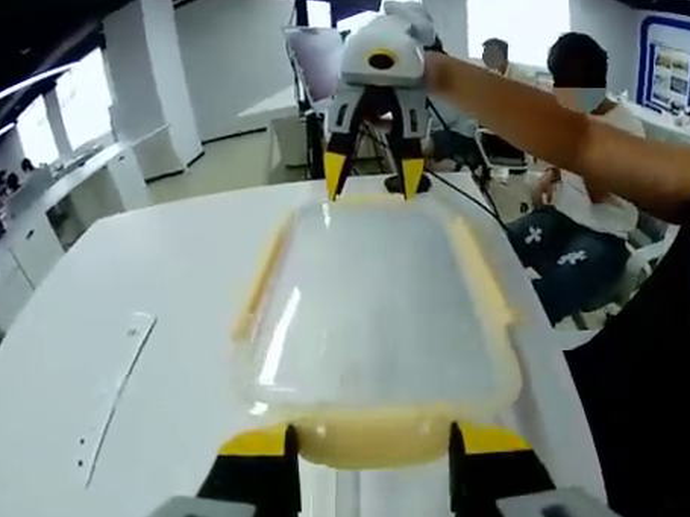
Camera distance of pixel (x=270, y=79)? 3.92 m
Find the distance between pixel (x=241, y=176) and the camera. 2.99 m
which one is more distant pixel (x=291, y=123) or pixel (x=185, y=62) pixel (x=185, y=62)
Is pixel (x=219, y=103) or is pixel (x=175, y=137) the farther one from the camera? pixel (x=219, y=103)
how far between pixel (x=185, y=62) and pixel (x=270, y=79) 1.39 m
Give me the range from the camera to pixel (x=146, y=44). 2.59 m
